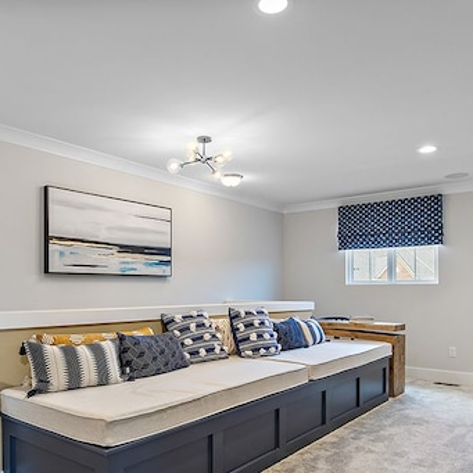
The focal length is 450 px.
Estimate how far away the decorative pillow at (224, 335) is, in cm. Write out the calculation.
Edge pixels: (219, 317), (232, 355)
Real size ≈ 34.8 cm
Size in the image = √((232 − 219)² + (355 − 317)²) = 40 px
Distance from the camera = focal length × real size / size in the image = 450 × 34.8 / 40 = 391.5 cm
